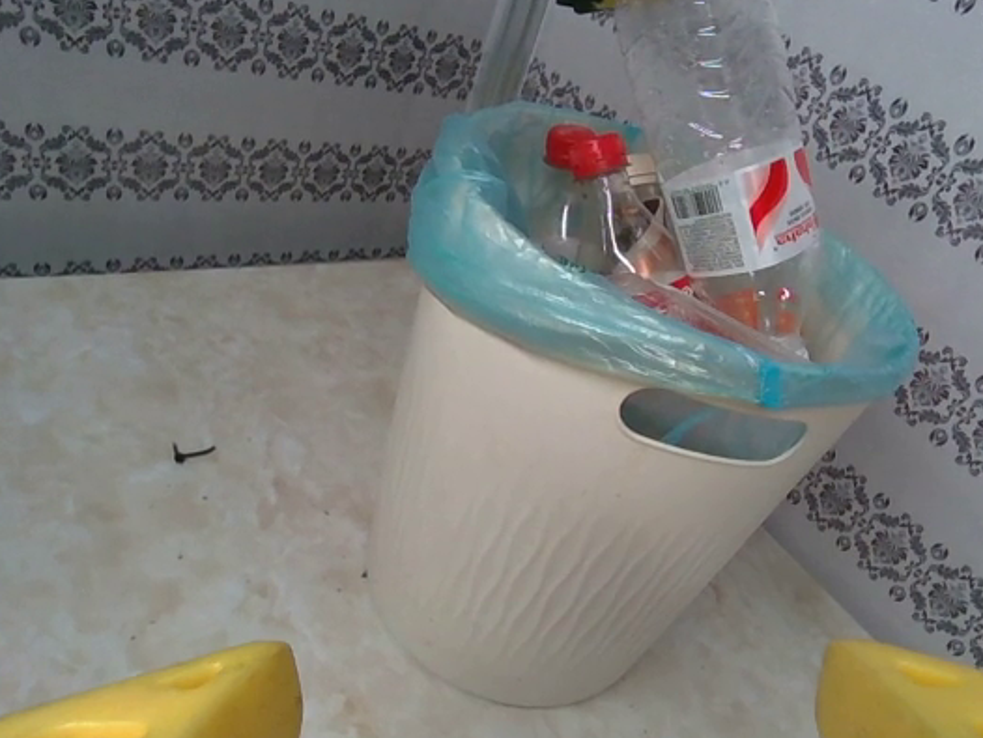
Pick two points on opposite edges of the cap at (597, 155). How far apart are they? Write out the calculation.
Real span ~ 2.8 cm
Edges: (571, 162), (624, 149)
Span in the image = sqrt((624 - 571)**2 + (162 - 149)**2) = 55 px
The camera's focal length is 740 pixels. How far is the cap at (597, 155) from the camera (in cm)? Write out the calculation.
Depth = focal length * real span / span in the image = 740 * 2.8 / 55 = 37.7 cm
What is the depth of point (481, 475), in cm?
35.1
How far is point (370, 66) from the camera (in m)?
0.76
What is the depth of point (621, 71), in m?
0.75
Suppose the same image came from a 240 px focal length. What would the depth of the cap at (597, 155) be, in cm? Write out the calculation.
Depth = focal length * real span / span in the image = 240 * 2.8 / 55 = 12.2 cm
